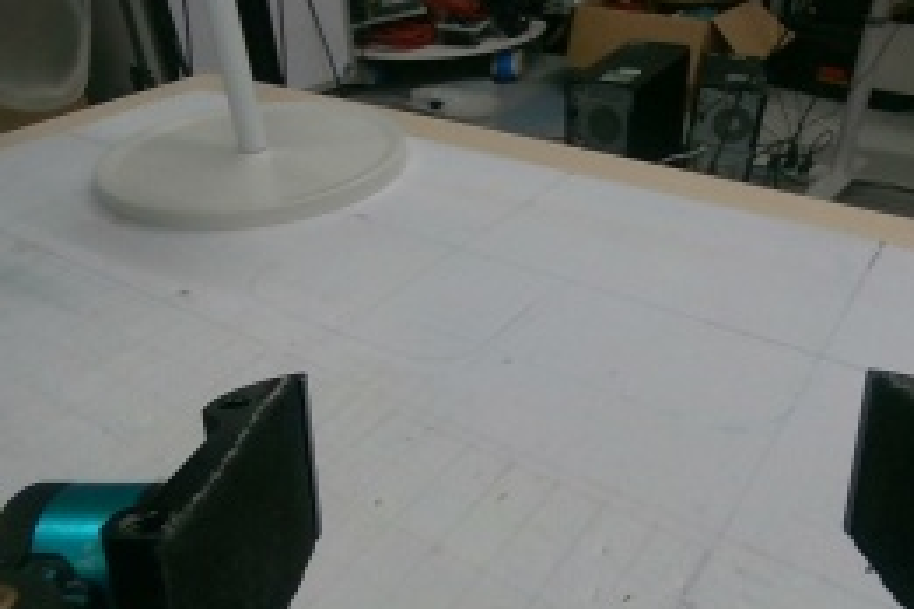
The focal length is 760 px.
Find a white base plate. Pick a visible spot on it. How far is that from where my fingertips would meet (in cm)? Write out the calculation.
Where the fingertips would meet: at (564, 435), depth ≈ 11.2 cm
White base plate: at (176, 176), depth ≈ 49.4 cm
Forward = object depth - fingertip depth = 49.4 - 11.2 = 38.2 cm
Right of the fingertips ≈ -22.2 cm
Down from the fingertips ≈ -14.6 cm
Straight-line distance = sqrt(forward^2 + right^2 + down^2) = sqrt(38.2^2 + (-22.2)^2 + (-14.6)^2) = 46.5 cm
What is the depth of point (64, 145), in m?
0.58
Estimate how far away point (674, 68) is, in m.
1.81
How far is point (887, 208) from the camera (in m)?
1.94
